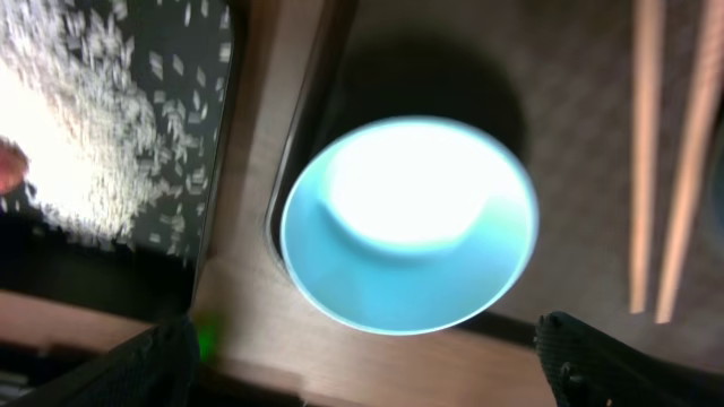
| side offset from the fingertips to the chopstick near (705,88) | 17cm right. |
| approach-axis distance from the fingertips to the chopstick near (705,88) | 12cm. |
